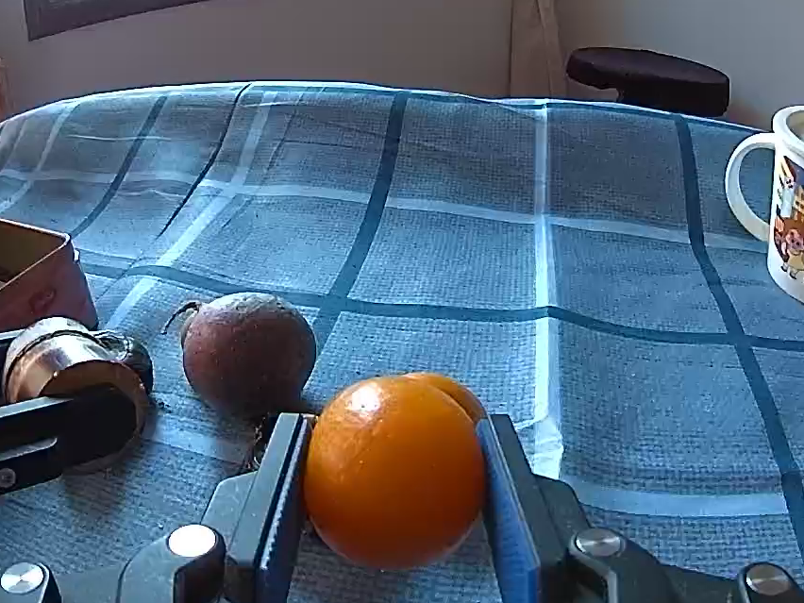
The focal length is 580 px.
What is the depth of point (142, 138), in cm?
43.0
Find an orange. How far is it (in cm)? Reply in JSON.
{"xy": [393, 471], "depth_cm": 9.7}
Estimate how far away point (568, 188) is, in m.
0.361
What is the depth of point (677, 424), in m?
0.208
